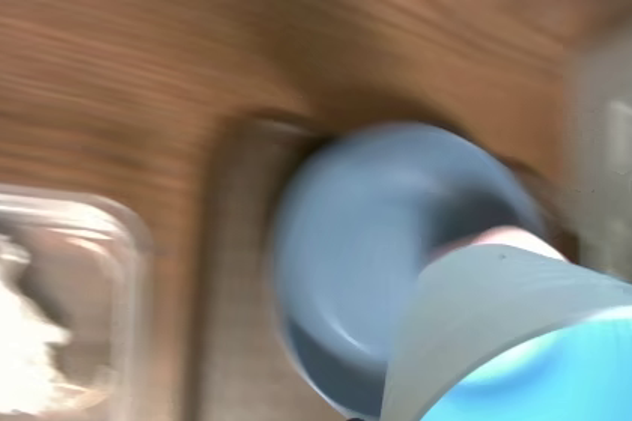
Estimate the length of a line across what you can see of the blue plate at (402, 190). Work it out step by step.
True span: about 18.8 cm
Opposite edges: (289, 347), (471, 145)
Apparent span = sqrt((471 - 289)^2 + (347 - 145)^2) = 272 px
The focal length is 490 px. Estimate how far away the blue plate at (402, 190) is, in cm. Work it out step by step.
Depth = focal length * true span / apparent span = 490 * 18.8 / 272 = 33.9 cm
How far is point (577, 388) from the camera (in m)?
0.140
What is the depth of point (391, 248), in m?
0.367
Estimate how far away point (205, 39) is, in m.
0.319
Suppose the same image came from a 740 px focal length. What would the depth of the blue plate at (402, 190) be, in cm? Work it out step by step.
Depth = focal length * true span / apparent span = 740 * 18.8 / 272 = 51.1 cm
